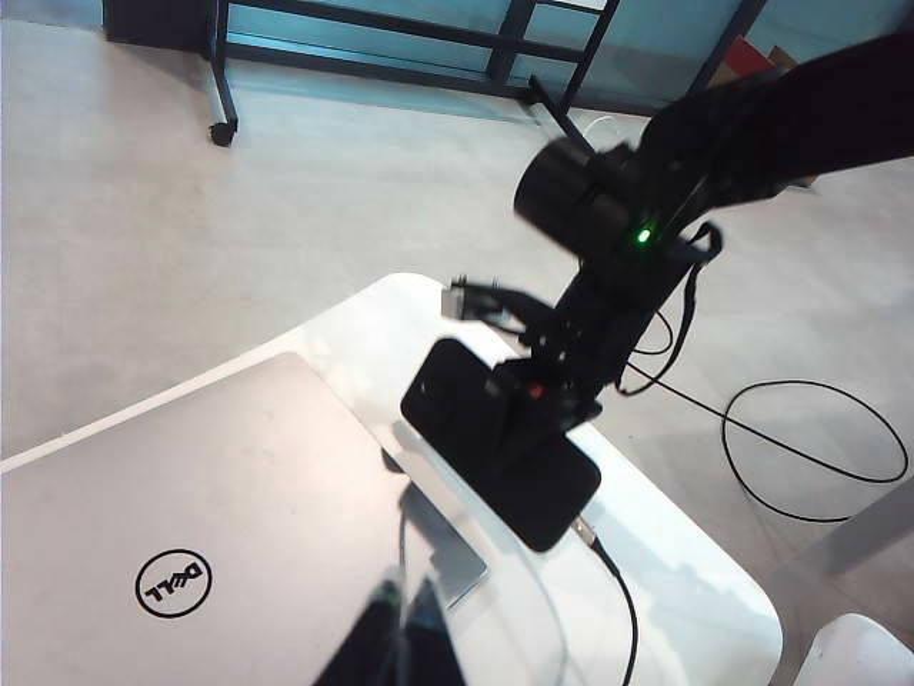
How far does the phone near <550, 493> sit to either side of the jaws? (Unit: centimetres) 6.3 cm to the right
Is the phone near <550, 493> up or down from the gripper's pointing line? down
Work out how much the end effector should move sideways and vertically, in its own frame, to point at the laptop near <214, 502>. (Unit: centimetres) 15.4 cm to the left, then 20.8 cm down
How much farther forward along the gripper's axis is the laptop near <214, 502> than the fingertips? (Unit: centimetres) 24.6 cm
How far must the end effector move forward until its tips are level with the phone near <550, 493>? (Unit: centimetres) 28.2 cm
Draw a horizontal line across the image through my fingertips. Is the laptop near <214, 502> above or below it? above
